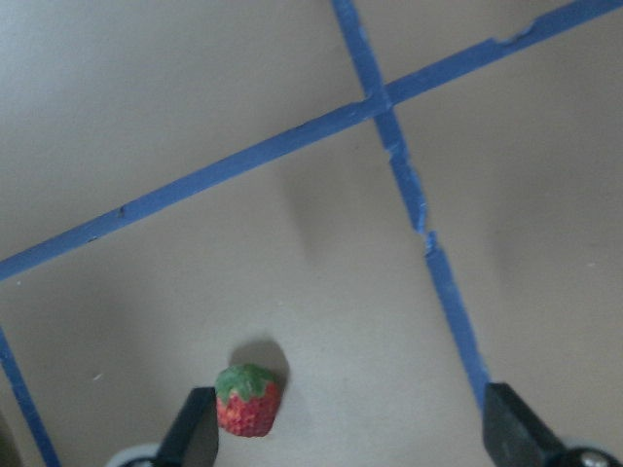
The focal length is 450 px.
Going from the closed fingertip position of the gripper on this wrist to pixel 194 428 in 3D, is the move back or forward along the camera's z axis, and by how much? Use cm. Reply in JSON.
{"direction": "back", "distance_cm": 4.0}

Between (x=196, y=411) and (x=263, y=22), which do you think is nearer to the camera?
(x=196, y=411)

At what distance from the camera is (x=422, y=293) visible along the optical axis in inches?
8.20

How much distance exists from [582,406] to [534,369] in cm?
2.7

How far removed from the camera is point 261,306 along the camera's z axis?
222 mm

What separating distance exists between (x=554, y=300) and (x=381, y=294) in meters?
0.076

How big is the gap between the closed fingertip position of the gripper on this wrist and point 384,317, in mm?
59

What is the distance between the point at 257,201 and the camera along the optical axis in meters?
0.217

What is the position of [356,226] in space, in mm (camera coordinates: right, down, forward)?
(20, -4, 210)

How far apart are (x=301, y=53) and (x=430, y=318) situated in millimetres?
135

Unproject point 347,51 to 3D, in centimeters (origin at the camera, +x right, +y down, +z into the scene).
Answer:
(1.5, -8.3, 20.2)

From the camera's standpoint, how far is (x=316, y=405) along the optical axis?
0.730ft

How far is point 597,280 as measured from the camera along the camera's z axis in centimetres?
19.6

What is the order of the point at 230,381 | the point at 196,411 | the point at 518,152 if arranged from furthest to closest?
the point at 230,381 > the point at 518,152 > the point at 196,411

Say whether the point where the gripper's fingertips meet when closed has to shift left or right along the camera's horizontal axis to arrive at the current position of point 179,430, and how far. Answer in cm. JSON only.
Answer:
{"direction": "left", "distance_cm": 4.7}

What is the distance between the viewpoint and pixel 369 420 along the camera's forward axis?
21.9 centimetres

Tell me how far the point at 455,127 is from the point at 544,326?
0.319 feet

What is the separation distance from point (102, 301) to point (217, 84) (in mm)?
126

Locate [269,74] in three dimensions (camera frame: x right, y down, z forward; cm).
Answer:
(-2.0, -7.5, 20.9)

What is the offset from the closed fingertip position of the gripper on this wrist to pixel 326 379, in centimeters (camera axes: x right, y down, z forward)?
(-0.6, 1.3, 6.0)

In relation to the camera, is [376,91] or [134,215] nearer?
[376,91]

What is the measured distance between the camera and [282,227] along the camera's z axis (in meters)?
0.216

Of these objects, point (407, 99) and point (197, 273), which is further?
point (197, 273)

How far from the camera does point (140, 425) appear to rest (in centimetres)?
24.0

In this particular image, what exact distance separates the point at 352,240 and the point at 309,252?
2.2cm

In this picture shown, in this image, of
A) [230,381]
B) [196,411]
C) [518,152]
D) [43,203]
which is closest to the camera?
[196,411]

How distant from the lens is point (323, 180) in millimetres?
210
